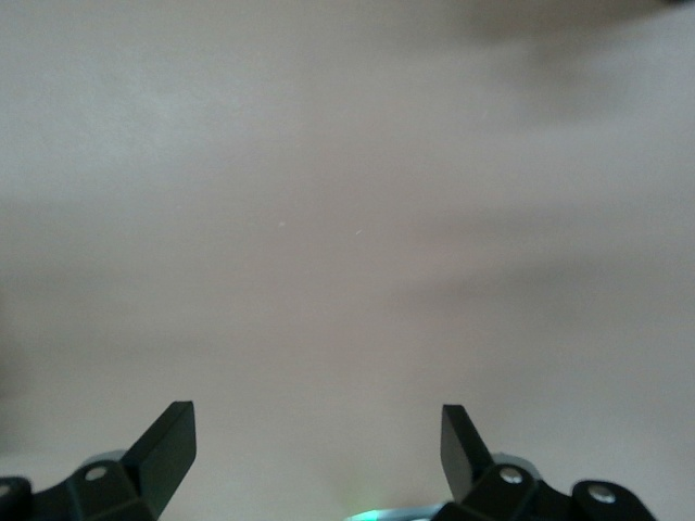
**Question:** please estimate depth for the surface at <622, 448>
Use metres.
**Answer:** roughly 0.618 m

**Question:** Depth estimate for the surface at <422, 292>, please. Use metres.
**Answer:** roughly 0.554 m

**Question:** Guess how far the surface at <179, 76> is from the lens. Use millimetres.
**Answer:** roughly 483 mm

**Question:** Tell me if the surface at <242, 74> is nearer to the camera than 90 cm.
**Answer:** yes

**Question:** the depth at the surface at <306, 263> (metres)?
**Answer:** roughly 0.543 m

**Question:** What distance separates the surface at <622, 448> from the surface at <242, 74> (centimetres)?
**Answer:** roughly 73.7 cm

